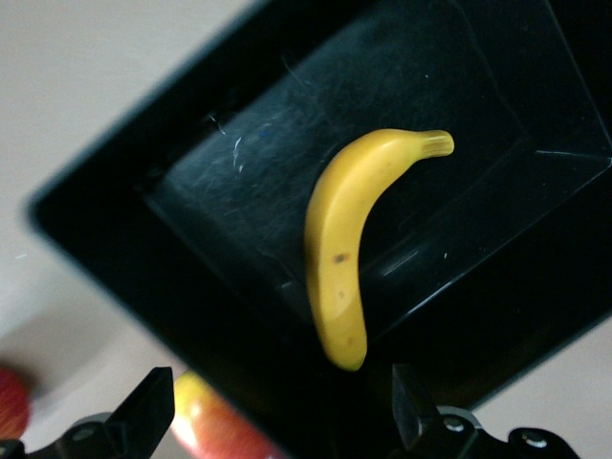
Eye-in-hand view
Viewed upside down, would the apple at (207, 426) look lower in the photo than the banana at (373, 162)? No.
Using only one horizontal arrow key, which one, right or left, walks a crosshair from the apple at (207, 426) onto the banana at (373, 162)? Right.
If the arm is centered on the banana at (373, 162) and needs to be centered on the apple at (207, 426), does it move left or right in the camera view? Left.
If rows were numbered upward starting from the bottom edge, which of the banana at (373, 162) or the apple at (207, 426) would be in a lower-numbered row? The apple.
